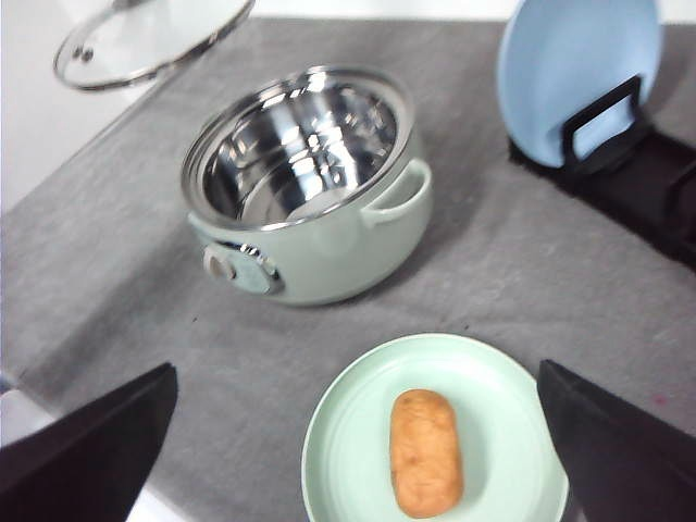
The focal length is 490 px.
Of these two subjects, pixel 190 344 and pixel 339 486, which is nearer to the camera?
pixel 339 486

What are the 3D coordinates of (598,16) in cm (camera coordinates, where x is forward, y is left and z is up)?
(50.0, -24.4, 24.6)

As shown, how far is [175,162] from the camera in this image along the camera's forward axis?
773 millimetres

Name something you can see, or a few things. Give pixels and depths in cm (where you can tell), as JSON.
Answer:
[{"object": "glass lid", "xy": [153, 37]}, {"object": "orange-brown potato", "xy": [426, 450], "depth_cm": 35.0}, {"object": "black dish rack", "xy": [642, 185], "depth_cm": 49.9}, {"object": "pale green plate", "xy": [348, 458], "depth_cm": 40.6}, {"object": "blue plate", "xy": [576, 65], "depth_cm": 51.3}, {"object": "sage-green steamer", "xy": [317, 175], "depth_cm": 59.4}]

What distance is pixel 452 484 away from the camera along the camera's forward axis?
0.341 meters

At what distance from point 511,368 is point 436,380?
64mm

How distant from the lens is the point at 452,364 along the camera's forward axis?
0.429 metres

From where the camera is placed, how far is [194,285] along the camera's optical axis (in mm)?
589

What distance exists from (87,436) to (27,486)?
0.015 meters

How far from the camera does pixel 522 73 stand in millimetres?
484

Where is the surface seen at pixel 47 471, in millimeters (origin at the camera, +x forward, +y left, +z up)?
(78, 49, -34)

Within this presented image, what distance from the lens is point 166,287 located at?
0.600 m

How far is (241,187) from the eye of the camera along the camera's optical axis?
54.8cm

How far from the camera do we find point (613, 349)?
412 mm

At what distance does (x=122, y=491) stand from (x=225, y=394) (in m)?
0.404

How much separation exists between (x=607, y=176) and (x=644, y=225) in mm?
79

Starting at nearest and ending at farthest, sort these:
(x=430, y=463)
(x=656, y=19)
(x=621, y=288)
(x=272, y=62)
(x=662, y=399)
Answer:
(x=430, y=463) → (x=662, y=399) → (x=621, y=288) → (x=656, y=19) → (x=272, y=62)

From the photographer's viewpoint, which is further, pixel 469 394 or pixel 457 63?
pixel 457 63
